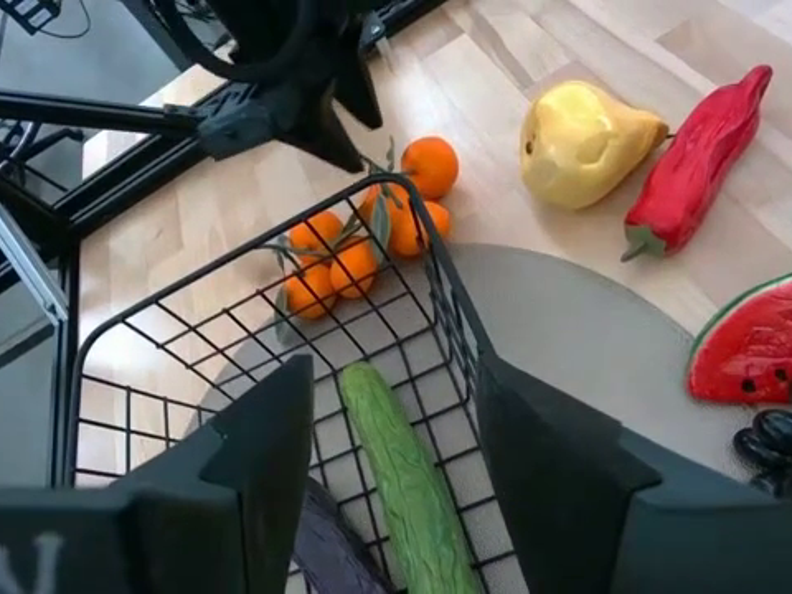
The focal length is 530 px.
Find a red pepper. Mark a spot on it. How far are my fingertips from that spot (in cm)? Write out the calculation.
Where the fingertips would meet: at (388, 385), depth ~ 10.9 cm
Red pepper: at (718, 131), depth ~ 31.5 cm
Ahead = object depth - fingertip depth = 31.5 - 10.9 = 20.6 cm
Right of the fingertips ~ 22.1 cm
Down from the fingertips ~ -11.8 cm
Total distance = sqrt(ahead**2 + right**2 + down**2) = sqrt(20.6**2 + 22.1**2 + (-11.8)**2) = 32.4 cm
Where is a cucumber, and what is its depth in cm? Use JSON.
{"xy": [429, 545], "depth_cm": 27.3}
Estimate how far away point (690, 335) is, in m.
0.294
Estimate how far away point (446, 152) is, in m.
0.397
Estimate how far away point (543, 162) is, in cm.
33.1
